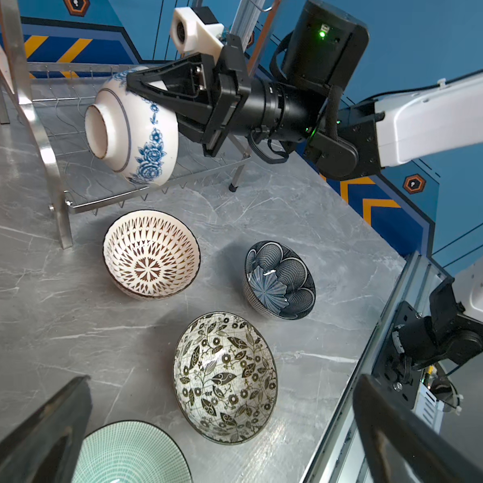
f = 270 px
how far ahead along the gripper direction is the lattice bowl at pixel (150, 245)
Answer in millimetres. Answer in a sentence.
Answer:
Along the gripper's pointing direction, the lattice bowl at pixel (150, 245) lies ahead of the fingertips by 261 mm.
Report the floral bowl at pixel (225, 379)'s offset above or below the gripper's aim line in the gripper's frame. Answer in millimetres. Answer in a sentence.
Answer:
For the arm to point straight at the floral bowl at pixel (225, 379), its up/down shift in the gripper's own frame is 195 mm down.
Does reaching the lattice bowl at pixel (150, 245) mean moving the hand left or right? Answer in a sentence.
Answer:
The lattice bowl at pixel (150, 245) lies to the gripper's left.
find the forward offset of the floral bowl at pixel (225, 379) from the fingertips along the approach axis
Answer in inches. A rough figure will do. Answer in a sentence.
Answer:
Along where the gripper points, the separation between its tips and the floral bowl at pixel (225, 379) is 6 in.
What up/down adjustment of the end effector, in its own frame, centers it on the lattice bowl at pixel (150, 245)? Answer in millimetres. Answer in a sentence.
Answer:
In the end effector's frame, the vertical correction needed to align with the lattice bowl at pixel (150, 245) is 87 mm down.
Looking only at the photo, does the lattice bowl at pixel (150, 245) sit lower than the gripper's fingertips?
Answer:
No.
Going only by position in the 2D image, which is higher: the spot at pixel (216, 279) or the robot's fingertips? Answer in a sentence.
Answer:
The spot at pixel (216, 279) is higher in the 2D image.
